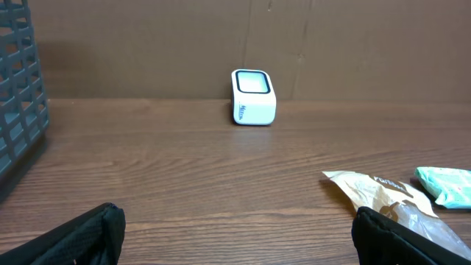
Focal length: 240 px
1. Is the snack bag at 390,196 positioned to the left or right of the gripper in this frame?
right
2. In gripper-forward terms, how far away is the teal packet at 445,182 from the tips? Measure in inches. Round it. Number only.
9
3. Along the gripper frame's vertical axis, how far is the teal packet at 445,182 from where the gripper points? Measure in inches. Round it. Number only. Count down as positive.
+6
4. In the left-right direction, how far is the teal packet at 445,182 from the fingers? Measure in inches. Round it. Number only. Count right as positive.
+12
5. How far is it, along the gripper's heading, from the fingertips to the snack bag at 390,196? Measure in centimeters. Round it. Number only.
16
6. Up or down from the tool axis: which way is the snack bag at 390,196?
down
